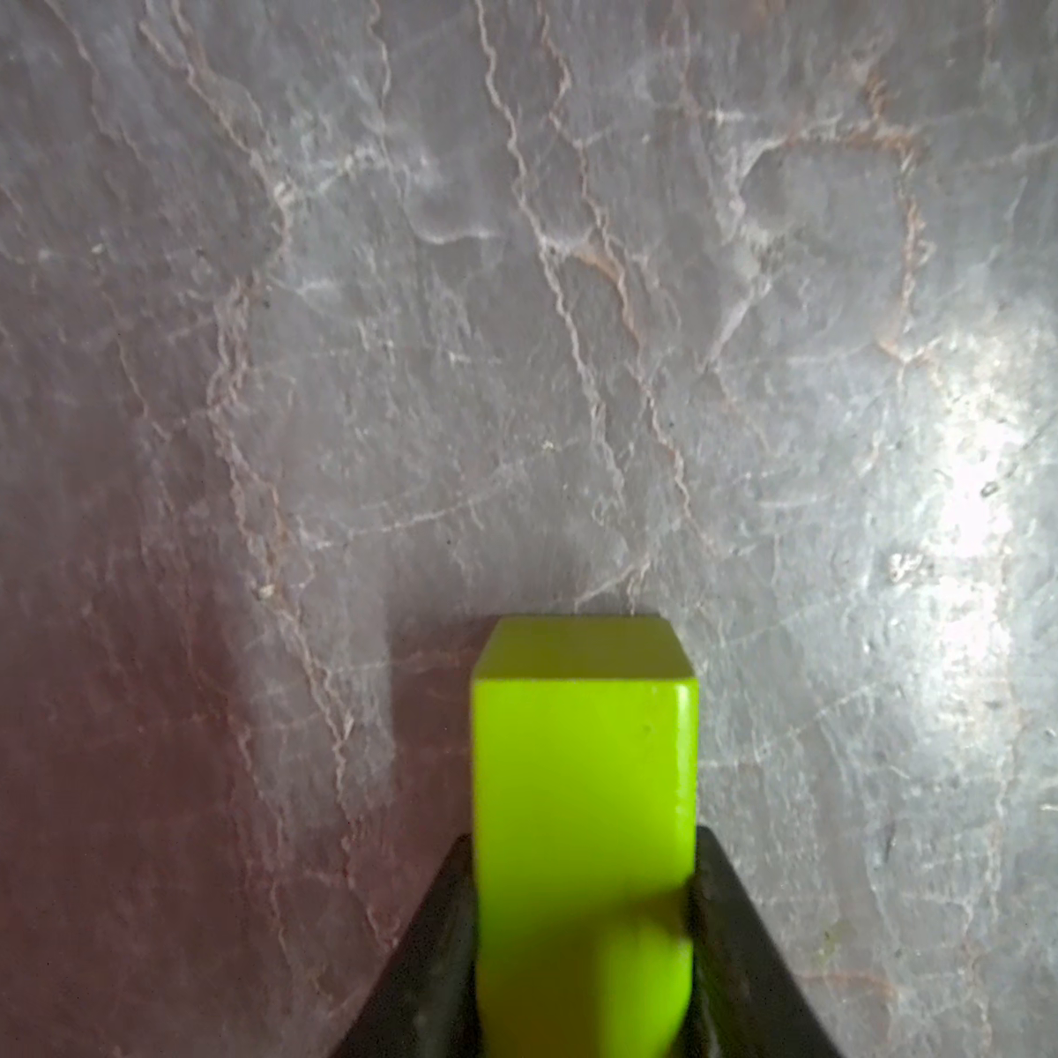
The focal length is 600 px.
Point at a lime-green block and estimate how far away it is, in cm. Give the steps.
Location: (584, 692)
Edge pixels: (473, 837), (694, 837)
Size in the image = 694 - 473 = 221 px
Real size ≈ 2.9 cm
Depth = focal length · real size / size in the image = 600 · 2.9 / 221 = 7.9 cm
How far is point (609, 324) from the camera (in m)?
0.098
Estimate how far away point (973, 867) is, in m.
0.109
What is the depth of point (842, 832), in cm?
10.9
